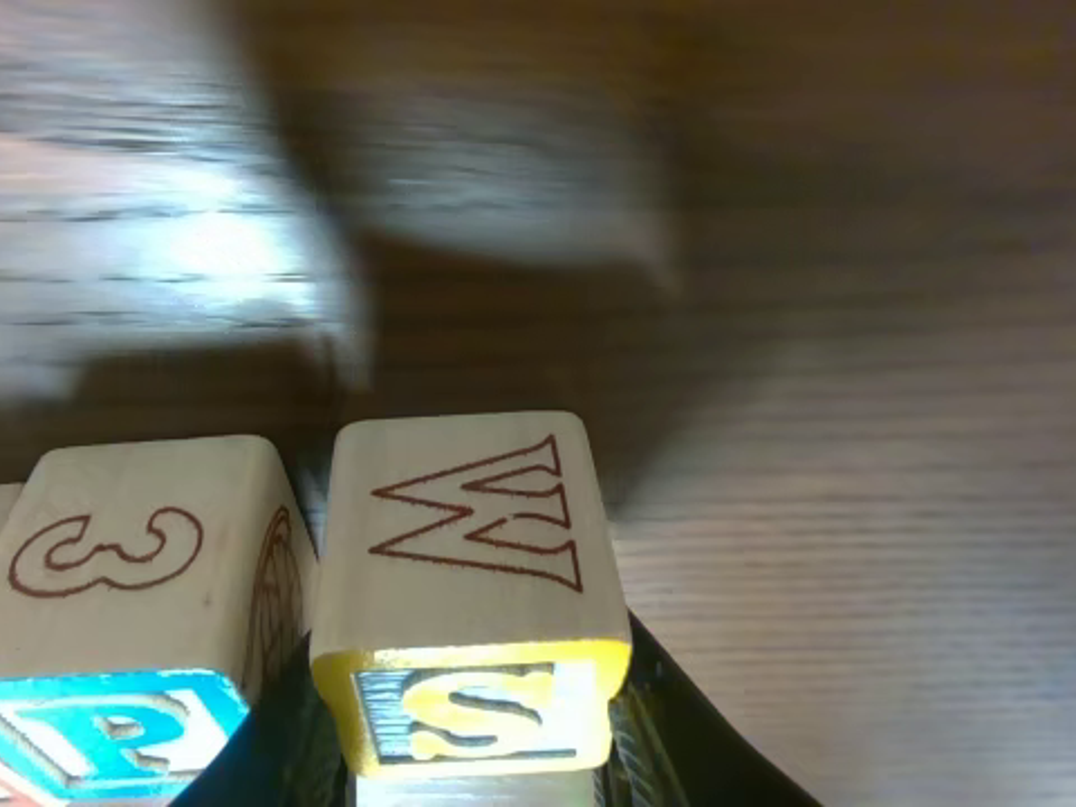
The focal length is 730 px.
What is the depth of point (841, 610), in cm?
12.0
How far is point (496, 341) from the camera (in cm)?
8.0
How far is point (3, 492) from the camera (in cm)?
9.3
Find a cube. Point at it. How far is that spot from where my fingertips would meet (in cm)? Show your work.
Where the fingertips would meet: at (447, 667), depth ≈ 9.5 cm
Cube: at (469, 657), depth ≈ 6.6 cm
Ahead = object depth − fingertip depth = 6.6 − 9.5 = -2.9 cm
Right of the fingertips ≈ 0.2 cm
Down from the fingertips ≈ -1.1 cm
Total distance = √(ahead² + right² + down²) = √((-2.9)² + 0.2² + (-1.1)²) = 3.1 cm
